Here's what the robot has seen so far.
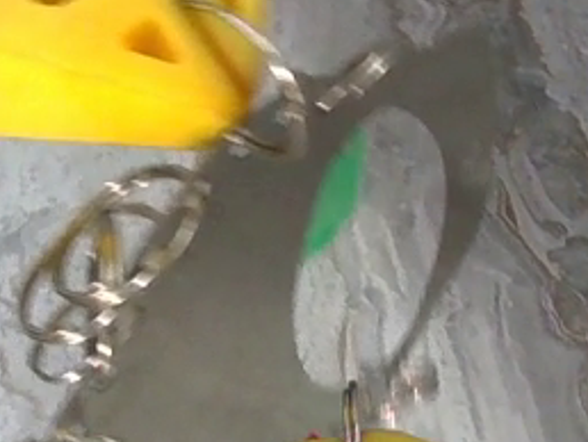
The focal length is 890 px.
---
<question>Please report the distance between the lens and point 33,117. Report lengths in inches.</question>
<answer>approx. 4.2 inches</answer>
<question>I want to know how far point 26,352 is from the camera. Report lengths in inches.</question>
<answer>approx. 12.4 inches</answer>
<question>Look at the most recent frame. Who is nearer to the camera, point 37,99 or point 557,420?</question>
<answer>point 37,99</answer>
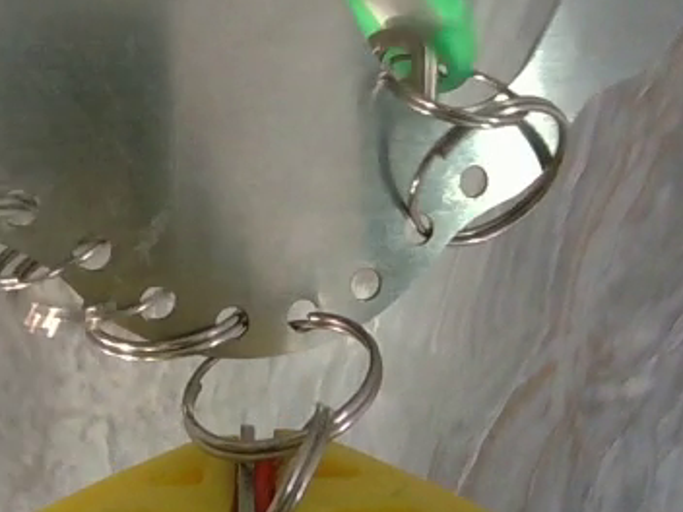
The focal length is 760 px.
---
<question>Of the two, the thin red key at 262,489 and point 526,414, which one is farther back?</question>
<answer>point 526,414</answer>
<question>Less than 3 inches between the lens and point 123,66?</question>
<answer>no</answer>
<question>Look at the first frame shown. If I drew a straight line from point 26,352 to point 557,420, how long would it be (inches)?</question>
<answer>approx. 7.1 inches</answer>
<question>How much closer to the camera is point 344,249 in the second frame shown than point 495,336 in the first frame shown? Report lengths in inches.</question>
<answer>7.7 inches</answer>
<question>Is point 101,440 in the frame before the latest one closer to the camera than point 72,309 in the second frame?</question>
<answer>no</answer>
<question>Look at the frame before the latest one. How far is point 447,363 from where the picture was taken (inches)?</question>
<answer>approx. 12.1 inches</answer>
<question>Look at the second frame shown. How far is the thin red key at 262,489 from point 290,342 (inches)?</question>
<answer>approx. 1.6 inches</answer>
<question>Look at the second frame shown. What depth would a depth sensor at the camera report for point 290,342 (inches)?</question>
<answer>approx. 4.6 inches</answer>
